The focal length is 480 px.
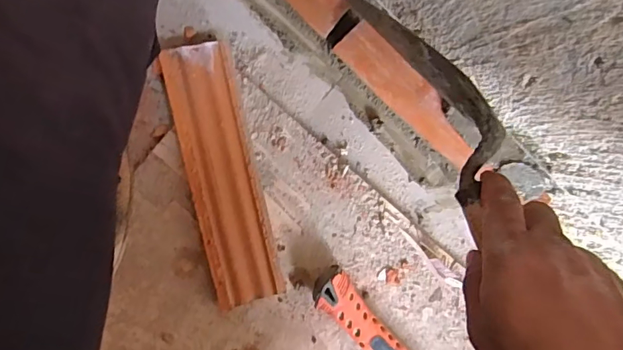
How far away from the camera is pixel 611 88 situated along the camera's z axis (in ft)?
0.909

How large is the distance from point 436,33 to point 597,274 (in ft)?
0.676

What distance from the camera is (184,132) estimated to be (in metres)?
0.405

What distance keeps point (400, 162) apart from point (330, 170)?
7.7 centimetres

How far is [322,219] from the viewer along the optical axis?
45.1cm

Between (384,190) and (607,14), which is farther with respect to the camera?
(384,190)

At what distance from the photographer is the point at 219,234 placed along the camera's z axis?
1.358 feet

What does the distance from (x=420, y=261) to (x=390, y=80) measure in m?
0.179

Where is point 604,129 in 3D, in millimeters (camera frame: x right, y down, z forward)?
(191, -30, 311)

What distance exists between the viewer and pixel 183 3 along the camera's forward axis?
1.422 feet

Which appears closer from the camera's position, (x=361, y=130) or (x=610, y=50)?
(x=610, y=50)

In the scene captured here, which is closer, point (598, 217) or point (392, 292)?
point (598, 217)

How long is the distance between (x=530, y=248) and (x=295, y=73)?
0.275 metres

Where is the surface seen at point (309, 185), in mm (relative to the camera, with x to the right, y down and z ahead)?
(-2, 10, 448)

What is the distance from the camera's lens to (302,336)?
17.75 inches

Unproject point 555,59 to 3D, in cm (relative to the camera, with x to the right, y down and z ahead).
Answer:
(15.0, -7.1, 29.4)

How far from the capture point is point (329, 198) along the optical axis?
0.451 metres

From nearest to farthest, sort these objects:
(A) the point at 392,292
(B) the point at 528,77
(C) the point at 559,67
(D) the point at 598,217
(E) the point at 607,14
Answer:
(E) the point at 607,14 → (C) the point at 559,67 → (B) the point at 528,77 → (D) the point at 598,217 → (A) the point at 392,292

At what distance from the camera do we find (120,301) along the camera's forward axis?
422 mm

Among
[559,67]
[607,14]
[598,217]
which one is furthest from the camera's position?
[598,217]

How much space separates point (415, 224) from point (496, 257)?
21.4 centimetres

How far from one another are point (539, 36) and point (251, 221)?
0.864 ft

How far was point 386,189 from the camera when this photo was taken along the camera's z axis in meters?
0.471
